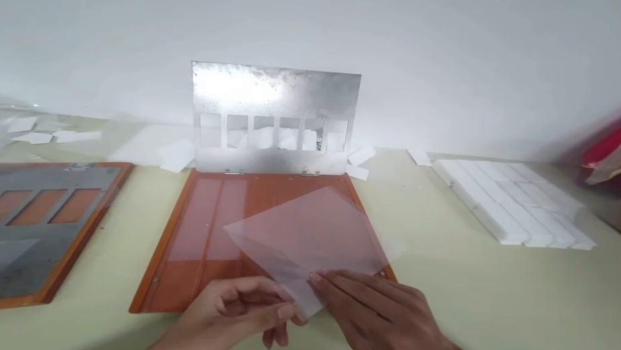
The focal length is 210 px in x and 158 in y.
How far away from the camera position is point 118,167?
0.34 metres

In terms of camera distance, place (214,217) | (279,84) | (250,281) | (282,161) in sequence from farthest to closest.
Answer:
(282,161) > (279,84) > (214,217) > (250,281)

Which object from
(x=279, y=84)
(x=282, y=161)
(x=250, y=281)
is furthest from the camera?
(x=282, y=161)

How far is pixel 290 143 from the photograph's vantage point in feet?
1.37

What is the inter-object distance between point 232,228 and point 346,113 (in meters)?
0.32

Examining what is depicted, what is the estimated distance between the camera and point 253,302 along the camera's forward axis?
0.22 m

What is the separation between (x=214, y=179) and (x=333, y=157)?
23.4 cm

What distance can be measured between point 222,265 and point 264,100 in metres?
0.33

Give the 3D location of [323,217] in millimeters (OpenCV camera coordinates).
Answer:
(19, 89, 344)

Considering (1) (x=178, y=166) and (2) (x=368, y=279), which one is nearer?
(2) (x=368, y=279)

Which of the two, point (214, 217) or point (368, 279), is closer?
point (368, 279)

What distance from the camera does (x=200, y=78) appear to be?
31.2 cm

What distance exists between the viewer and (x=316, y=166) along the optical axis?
41.9 centimetres

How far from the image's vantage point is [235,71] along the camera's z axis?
0.32 m

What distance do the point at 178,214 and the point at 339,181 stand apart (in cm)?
29.1

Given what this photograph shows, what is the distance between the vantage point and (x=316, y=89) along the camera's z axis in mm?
365

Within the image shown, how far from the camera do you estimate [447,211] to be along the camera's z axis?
0.45 meters

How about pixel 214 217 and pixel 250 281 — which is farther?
pixel 214 217

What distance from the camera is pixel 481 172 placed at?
0.52 meters

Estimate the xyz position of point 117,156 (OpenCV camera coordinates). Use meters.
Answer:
(-0.377, -0.048, 0.365)

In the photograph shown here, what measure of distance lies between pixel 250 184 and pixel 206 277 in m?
0.19

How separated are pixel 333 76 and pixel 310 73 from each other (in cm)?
4.0

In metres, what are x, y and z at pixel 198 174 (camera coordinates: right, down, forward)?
(-0.206, 0.000, 0.366)
